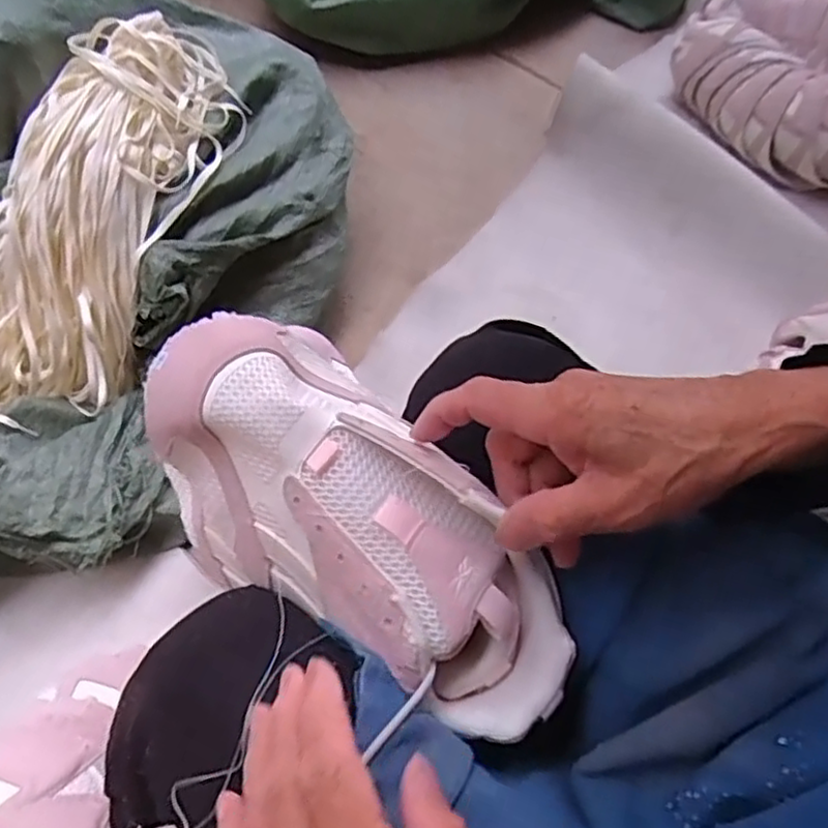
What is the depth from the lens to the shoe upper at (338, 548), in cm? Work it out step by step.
Opposite edges: (158, 352), (550, 715)
Physical size parallel to the image plane ≈ 26.9 cm
Size in the image = sqrt((550 - 158)^2 + (715 - 352)^2) = 534 px
Focal length ≈ 710 px
Distance = focal length * physical size / size in the image = 710 * 26.9 / 534 = 35.8 cm
